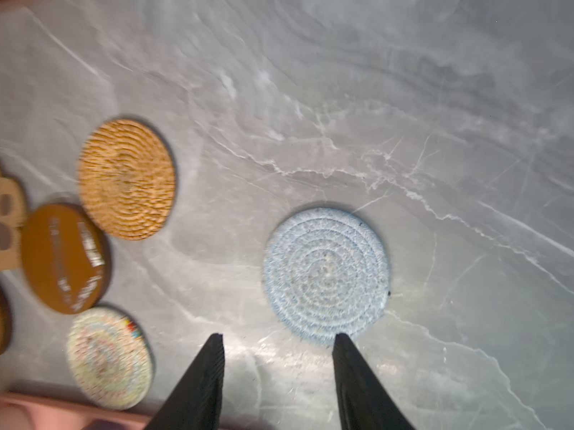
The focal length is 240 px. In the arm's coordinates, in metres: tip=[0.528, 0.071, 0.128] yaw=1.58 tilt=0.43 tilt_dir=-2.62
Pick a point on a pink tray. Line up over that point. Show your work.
Pink tray: pixel (52, 414)
Spot straight below the gripper: (309, 260)
Offset right in the picture ~ -0.300 m
Offset up in the picture ~ -0.194 m
Picture right, in the arm's axes = (cos(yaw), sin(yaw)) = (cos(1.58), sin(1.58)) = (-0.009, 1.000)
Picture up, in the arm's axes = (-sin(yaw), cos(yaw)) = (-1.000, -0.009)
Move = offset right * picture right + offset up * picture up = -0.300 * (-0.009, 1.000) + (-0.194) * (-1.000, -0.009) = (0.197, -0.298) m
Goal = tip + move = (0.528, 0.071) + (0.197, -0.298) = (0.725, -0.227) m
Distance to move = sqrt(0.197**2 + (-0.298)**2) = 0.357 m
Already lined up (within 0.02 m)? 0.357 >= 0.02, so no
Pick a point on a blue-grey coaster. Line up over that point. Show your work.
Blue-grey coaster: pixel (325, 267)
Spot straight below the gripper: (309, 260)
Offset right in the picture ~ 0.014 m
Offset up in the picture ~ -0.005 m
Picture right, in the arm's axes = (cos(yaw), sin(yaw)) = (cos(1.58), sin(1.58)) = (-0.009, 1.000)
Picture up, in the arm's axes = (-sin(yaw), cos(yaw)) = (-1.000, -0.009)
Move = offset right * picture right + offset up * picture up = 0.014 * (-0.009, 1.000) + (-0.005) * (-1.000, -0.009) = (0.005, 0.014) m
Goal = tip + move = (0.528, 0.071) + (0.005, 0.014) = (0.533, 0.085) m
Distance to move = sqrt(0.005**2 + 0.014**2) = 0.015 m
Already lined up (within 0.02 m)? 0.015 < 0.02, so yes
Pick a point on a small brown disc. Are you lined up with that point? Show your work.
Small brown disc: pixel (65, 254)
Spot straight below the gripper: (309, 260)
Offset right in the picture ~ -0.247 m
Offset up in the picture ~ -0.008 m (as if seen from straight overhead; perspective puts the point's pixel above the landing spot)
Picture right, in the arm's axes = (cos(yaw), sin(yaw)) = (cos(1.58), sin(1.58)) = (-0.009, 1.000)
Picture up, in the arm's axes = (-sin(yaw), cos(yaw)) = (-1.000, -0.009)
Move = offset right * picture right + offset up * picture up = -0.247 * (-0.009, 1.000) + (-0.008) * (-1.000, -0.009) = (0.010, -0.247) m
Goal = tip + move = (0.528, 0.071) + (0.010, -0.247) = (0.538, -0.176) m
Distance to move = sqrt(0.010**2 + (-0.247)**2) = 0.247 m
Lined up (within 0.02 m)? 0.247 >= 0.02, so no
